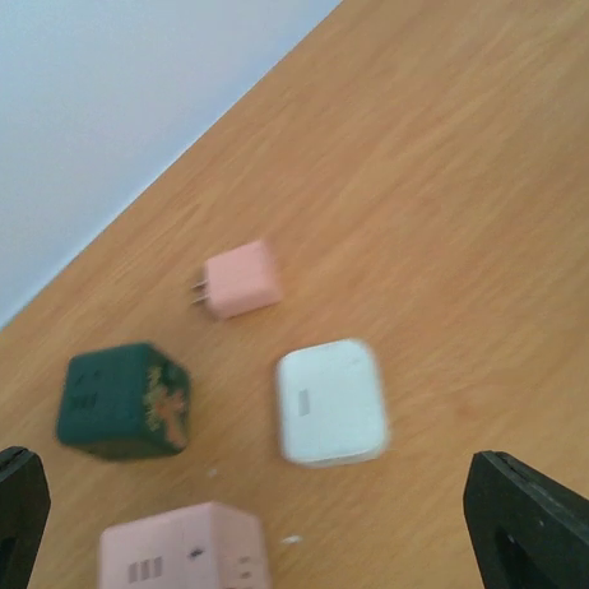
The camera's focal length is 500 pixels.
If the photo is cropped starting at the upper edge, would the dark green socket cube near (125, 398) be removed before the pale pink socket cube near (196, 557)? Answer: yes
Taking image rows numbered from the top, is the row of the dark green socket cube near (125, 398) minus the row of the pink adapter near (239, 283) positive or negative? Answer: positive
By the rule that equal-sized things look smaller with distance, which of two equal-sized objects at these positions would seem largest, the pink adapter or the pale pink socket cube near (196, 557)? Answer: the pale pink socket cube
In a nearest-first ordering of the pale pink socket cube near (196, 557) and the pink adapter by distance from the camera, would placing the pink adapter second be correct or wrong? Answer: correct
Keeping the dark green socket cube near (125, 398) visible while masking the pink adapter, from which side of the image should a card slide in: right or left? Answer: right
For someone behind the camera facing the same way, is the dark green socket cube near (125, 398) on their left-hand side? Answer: yes
